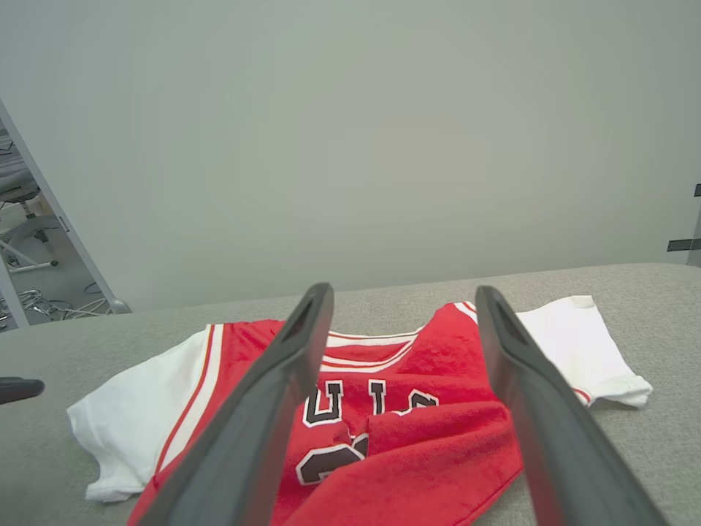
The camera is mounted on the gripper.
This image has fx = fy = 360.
How far away does the pale wall panel seen at (363, 146) sit from the point where this was shot? Answer in cm. Answer in a sentence.

Measured from the camera, the pale wall panel seen at (363, 146) is 57.8 centimeters away.

What's the as-the-crow-flies distance from the garment seen at (399, 431) to the pale wall panel seen at (363, 146)? Answer in cm. Answer in a sentence.

The segment joining the garment seen at (399, 431) and the pale wall panel seen at (363, 146) has a length of 46.8 centimeters.

Of the garment seen at (399, 431) and the surface at (39, 239), which is a longer way from the camera? Answer in a sentence.

When the garment seen at (399, 431) and the surface at (39, 239) are compared by camera distance, the farther is the surface at (39, 239).

quick check: the surface at (254, 389) or the surface at (265, 294) closer to cam? Answer in a sentence.

Of the surface at (254, 389) and the surface at (265, 294), nearest the camera position is the surface at (254, 389).

How far away from the viewer does the surface at (433, 362) sit? Answer in cm. Answer in a sentence.

From the viewpoint of this photo, the surface at (433, 362) is 28.2 centimeters away.

How far is the surface at (70, 273) from me, looking through this camera? Answer in cm. Answer in a sentence.

The distance from the camera to the surface at (70, 273) is 199.0 centimeters.

